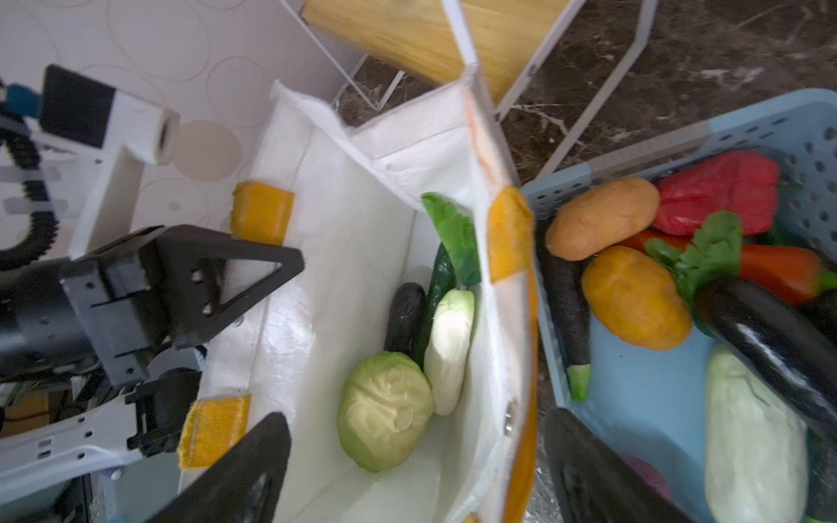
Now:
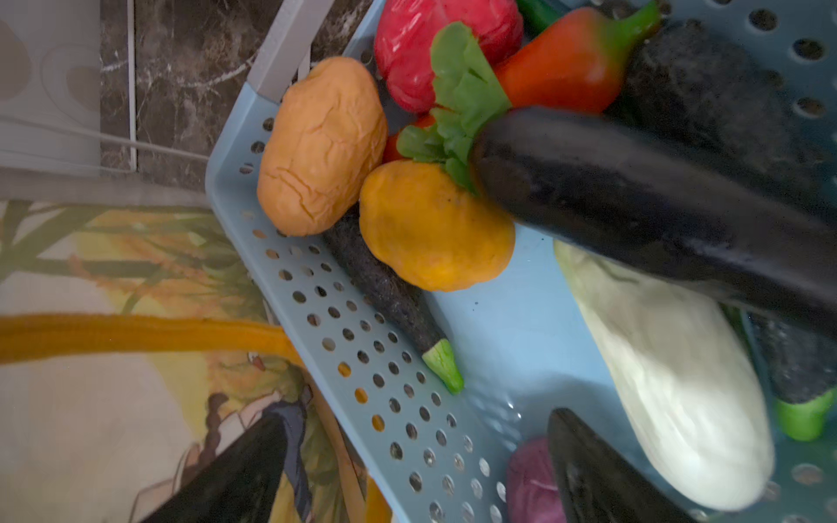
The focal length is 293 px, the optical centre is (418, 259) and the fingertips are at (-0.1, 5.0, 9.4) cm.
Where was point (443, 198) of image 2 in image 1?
[668, 293]
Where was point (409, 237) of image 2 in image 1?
[636, 302]
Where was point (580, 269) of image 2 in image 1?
[731, 379]
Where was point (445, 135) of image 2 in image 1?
[684, 259]
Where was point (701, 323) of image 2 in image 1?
[796, 446]
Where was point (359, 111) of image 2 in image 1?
[646, 219]
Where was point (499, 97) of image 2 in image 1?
[736, 262]
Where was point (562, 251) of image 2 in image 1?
[721, 362]
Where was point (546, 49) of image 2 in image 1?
[778, 258]
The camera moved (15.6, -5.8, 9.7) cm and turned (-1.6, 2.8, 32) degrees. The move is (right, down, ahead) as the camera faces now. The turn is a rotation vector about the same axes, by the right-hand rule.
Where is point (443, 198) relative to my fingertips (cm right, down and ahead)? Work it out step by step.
In image 1: (668, 293)
Lens distortion: small
With the camera's turn undone = (668, 293) rotated by (1.6, -2.8, -32) degrees = (624, 155)
Shift in x = 624 - 443 = 181 px
Pixels from centre = 624 - 418 = 206 px
Depth = (focal length * move right - pixels from centre * move ahead) / shift = (293 * 15.6 - 206 * 9.7) / 181 = (4570.8 - 1998.2) / 181 = 2572.6 / 181 = 14.2 cm
Right of the camera: about 1.2 cm
Down from the camera: about -2.8 cm
From the fingertips = (right, down, depth) - fingertips = (1.2, -2.8, 14.2) - (-0.1, 5.0, 9.4) = (1.3, -7.8, 4.8) cm
Between the fingers? no
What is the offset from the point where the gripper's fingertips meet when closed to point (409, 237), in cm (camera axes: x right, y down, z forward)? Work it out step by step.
In image 1: (636, 302)
Lens distortion: small
With the camera's turn undone = (636, 302) rotated by (1.6, -2.8, -32) degrees = (603, 179)
Shift in x = 603 - 409 = 194 px
Pixels from centre = 603 - 418 = 185 px
Depth = (focal length * move right - pixels from centre * move ahead) / shift = (293 * 15.6 - 185 * 9.7) / 194 = (4570.8 - 1794.5) / 194 = 2776.3 / 194 = 14.3 cm
Right of the camera = (x - centre x) * depth / focal length = (409 - 418) * 14.3 / 293 = -0.4 cm
Down from the camera = (y - centre y) * depth / focal length = (237 - 259) * 14.3 / 293 = -1.1 cm
From the fingertips = (right, down, depth) - fingertips = (-0.4, -1.1, 14.3) - (-0.1, 5.0, 9.4) = (-0.3, -6.1, 4.9) cm
Between the fingers? no
